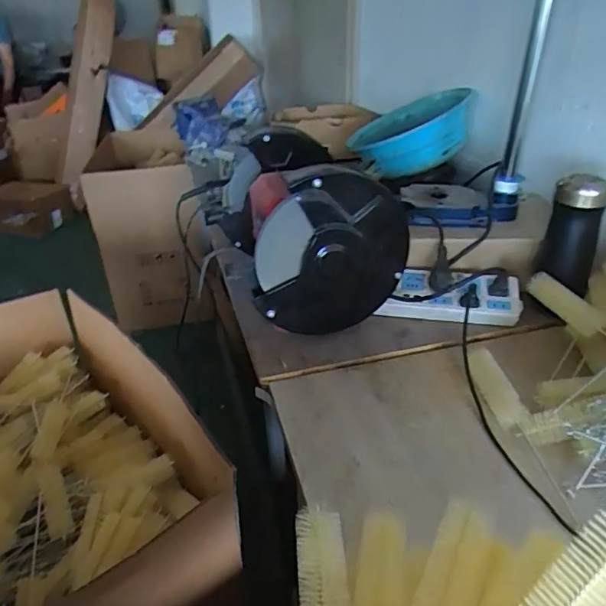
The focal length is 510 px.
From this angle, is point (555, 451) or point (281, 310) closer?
point (555, 451)

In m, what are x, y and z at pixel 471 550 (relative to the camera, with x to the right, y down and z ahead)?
(0.114, 0.167, 0.344)

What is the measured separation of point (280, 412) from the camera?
24.50 inches

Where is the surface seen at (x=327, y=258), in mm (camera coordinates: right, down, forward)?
(33, -59, 678)

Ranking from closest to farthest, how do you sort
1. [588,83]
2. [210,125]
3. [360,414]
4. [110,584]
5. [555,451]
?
[110,584]
[555,451]
[360,414]
[588,83]
[210,125]

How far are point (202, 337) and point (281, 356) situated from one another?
1119mm

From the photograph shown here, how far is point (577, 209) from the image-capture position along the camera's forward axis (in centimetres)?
70.6

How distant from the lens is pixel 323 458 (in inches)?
22.29

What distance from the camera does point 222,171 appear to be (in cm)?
145.7

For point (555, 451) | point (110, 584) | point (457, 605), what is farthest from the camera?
point (555, 451)

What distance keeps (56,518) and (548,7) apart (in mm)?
1058

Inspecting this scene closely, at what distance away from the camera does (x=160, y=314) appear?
1988mm

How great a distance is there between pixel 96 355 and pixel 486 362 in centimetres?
72.0

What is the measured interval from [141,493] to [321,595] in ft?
1.397

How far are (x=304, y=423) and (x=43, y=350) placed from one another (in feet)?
2.141

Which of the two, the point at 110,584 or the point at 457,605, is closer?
the point at 457,605

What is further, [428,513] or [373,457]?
[373,457]

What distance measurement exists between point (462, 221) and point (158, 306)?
1416 millimetres

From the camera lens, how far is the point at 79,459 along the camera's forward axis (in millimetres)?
873

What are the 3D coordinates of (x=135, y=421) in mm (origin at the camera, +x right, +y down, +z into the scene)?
(-309, 219, 938)

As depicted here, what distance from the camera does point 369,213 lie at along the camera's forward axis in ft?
2.146

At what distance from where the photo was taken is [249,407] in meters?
1.639

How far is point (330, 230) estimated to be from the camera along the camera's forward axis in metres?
0.641
